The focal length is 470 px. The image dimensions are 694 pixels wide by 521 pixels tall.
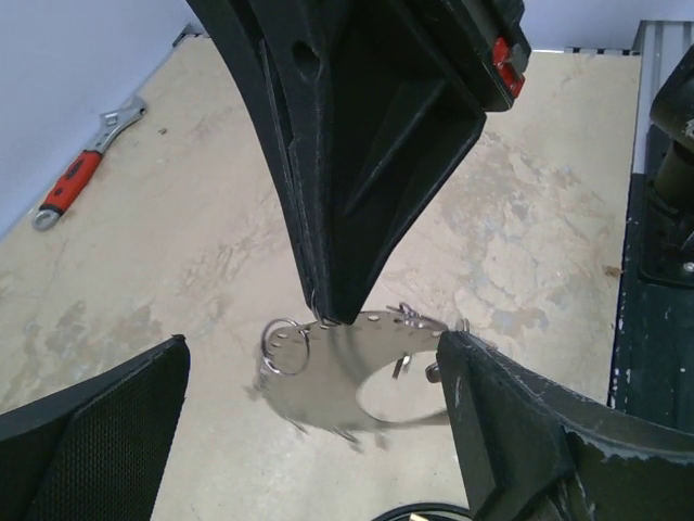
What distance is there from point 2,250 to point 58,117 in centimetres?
21.5

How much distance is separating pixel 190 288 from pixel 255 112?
0.393 metres

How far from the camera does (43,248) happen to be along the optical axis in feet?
1.874

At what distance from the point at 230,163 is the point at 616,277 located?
453 millimetres

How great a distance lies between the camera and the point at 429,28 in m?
0.119

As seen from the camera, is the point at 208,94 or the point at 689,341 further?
the point at 208,94

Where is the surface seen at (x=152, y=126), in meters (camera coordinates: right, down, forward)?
(-0.285, -0.196, 0.679)

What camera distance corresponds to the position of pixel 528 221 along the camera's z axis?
0.460m

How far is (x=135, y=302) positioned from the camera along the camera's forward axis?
19.48 inches

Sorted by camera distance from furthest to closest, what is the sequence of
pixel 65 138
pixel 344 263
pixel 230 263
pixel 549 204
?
pixel 65 138, pixel 230 263, pixel 549 204, pixel 344 263

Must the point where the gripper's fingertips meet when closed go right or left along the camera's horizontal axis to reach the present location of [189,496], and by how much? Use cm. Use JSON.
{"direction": "left", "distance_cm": 11.8}

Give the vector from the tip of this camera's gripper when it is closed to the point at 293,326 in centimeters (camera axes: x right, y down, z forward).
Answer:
(-4.1, 3.5, 28.3)

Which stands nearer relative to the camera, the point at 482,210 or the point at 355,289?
the point at 355,289

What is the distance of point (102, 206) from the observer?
1.955 feet

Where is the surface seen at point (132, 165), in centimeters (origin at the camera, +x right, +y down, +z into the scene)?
(-29.2, -12.9, 63.2)

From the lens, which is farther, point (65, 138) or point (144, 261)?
point (65, 138)

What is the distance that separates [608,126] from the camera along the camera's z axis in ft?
1.682

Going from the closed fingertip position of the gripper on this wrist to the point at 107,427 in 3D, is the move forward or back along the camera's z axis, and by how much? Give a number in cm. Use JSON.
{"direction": "back", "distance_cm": 5.6}

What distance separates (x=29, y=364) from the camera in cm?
47.4

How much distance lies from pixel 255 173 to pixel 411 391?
0.333 meters

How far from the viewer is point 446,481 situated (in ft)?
1.122

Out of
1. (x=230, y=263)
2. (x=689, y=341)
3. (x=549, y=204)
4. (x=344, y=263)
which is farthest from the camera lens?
(x=230, y=263)

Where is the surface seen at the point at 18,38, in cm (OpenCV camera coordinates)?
(-43.0, -29.1, 60.5)

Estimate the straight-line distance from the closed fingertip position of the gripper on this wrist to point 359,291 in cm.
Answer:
2.0

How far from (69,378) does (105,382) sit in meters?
0.426

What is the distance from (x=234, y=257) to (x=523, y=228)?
0.299m

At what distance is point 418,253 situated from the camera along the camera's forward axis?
1.520ft
